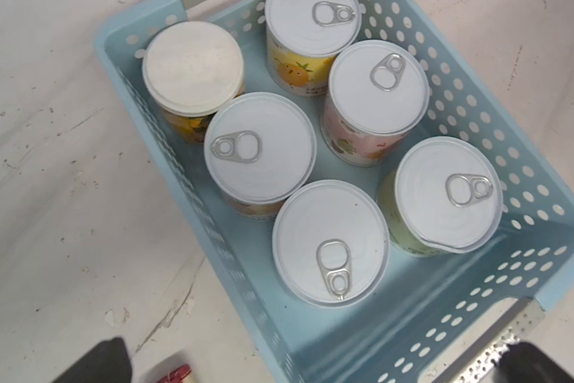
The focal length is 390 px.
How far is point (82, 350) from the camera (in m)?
0.267
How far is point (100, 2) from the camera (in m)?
0.357
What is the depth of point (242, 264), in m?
0.293
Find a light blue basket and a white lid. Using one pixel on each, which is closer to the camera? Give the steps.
Light blue basket: pixel (346, 359), depth ~ 28.1 cm
White lid: pixel (330, 215), depth ~ 25.2 cm
Comparison: 25.2 < 28.1
Answer: white lid
